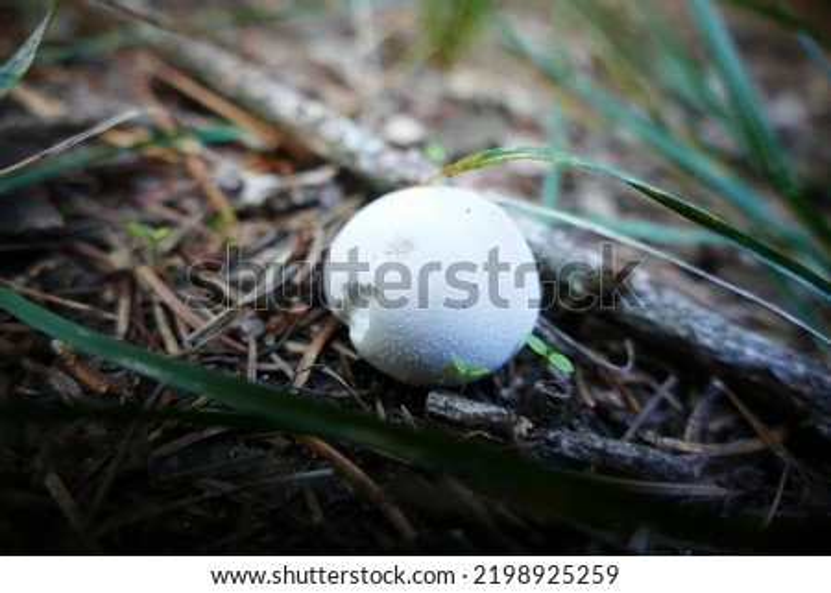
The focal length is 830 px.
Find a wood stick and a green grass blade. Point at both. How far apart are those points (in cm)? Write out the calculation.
Wood stick: pixel (296, 115), depth: about 18.7 cm
Green grass blade: pixel (652, 137), depth: about 18.8 cm
Gap in the image plane: about 8.1 cm
Depth gap = 18.8 - 18.7 = 0.1 cm
Distance = sqrt(gap in the image plane^2 + depth gap^2) = sqrt(8.1^2 + 0.1^2) = 8.1 cm
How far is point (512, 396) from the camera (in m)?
0.15
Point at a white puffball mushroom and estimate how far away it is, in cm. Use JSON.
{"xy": [433, 285], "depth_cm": 13.8}
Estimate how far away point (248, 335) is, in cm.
15.3
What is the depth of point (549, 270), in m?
0.16
